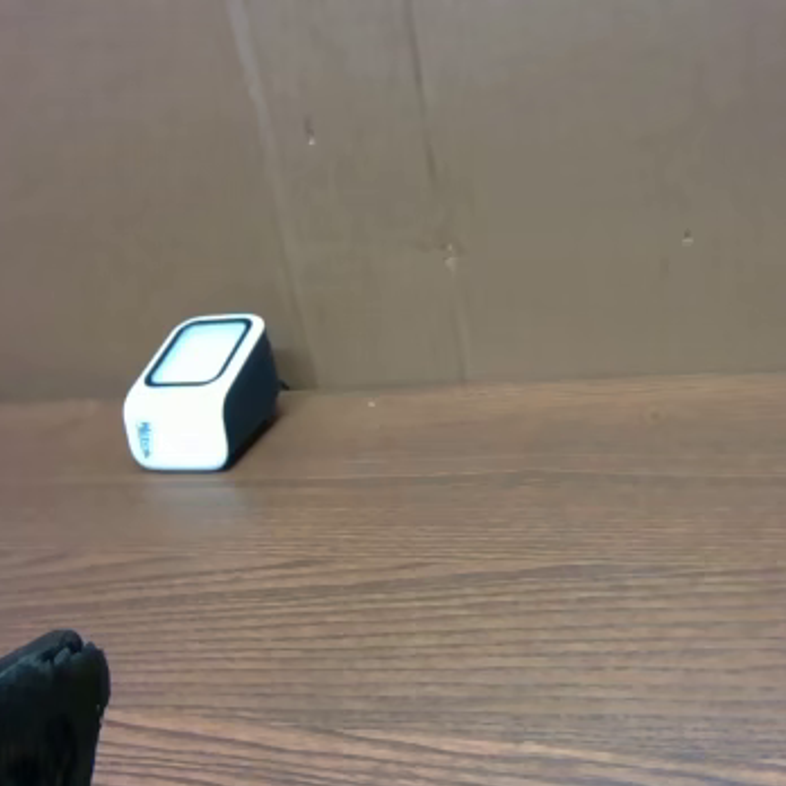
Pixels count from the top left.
A gripper closing on the white barcode scanner needs an opening of about 115 millimeters.
From the viewpoint of this photo, the white barcode scanner is 555 millimeters away.
